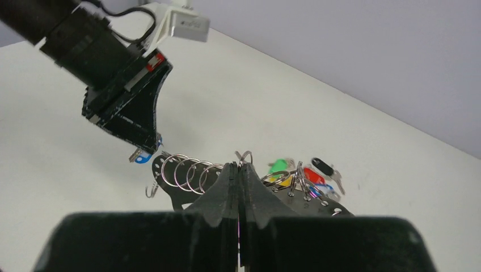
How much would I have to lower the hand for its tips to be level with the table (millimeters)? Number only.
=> 243
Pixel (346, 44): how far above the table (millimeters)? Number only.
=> 118
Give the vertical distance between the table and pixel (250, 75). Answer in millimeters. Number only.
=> 0
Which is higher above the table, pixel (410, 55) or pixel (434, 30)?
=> pixel (434, 30)
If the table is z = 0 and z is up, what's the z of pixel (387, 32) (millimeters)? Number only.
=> 174
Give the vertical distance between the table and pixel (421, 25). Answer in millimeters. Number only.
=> 209
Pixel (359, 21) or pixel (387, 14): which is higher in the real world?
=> pixel (387, 14)
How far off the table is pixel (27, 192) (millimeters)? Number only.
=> 0
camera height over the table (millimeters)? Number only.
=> 365
